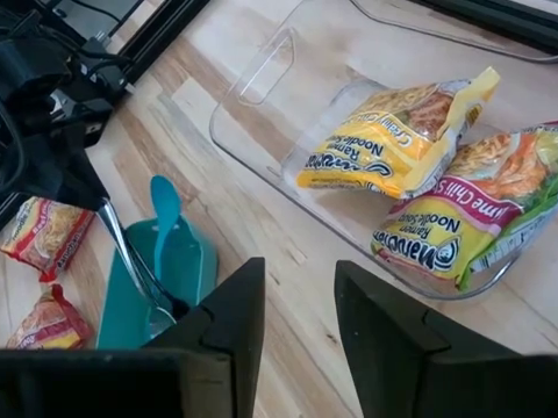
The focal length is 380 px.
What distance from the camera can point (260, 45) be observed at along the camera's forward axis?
0.508 metres

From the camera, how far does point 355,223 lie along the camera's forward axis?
350 millimetres

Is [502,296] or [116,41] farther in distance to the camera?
[116,41]

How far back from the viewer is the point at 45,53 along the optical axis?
298 millimetres

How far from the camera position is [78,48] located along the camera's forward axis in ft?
1.936

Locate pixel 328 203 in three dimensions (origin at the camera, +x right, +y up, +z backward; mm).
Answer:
(48, 5, -370)

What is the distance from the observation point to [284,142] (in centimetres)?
42.6

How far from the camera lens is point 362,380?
8.3cm

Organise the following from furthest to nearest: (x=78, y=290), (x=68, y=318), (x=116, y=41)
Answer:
(x=116, y=41)
(x=78, y=290)
(x=68, y=318)

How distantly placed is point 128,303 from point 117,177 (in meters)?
0.227

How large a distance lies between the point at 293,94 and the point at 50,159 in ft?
0.878

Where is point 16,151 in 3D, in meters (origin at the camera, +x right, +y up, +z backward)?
(-0.212, 0.046, -0.295)

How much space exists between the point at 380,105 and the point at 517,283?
0.554 feet

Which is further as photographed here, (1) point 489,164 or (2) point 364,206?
(2) point 364,206

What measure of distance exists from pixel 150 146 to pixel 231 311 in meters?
0.512

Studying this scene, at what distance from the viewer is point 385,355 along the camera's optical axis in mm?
71

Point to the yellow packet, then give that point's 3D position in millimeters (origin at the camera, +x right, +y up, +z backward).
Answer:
(395, 137), at (83, 51, -272)

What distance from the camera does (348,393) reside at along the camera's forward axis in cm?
29.8

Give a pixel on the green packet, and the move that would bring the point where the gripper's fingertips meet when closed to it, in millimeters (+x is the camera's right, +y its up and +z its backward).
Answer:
(487, 199), offset (113, 25, -110)
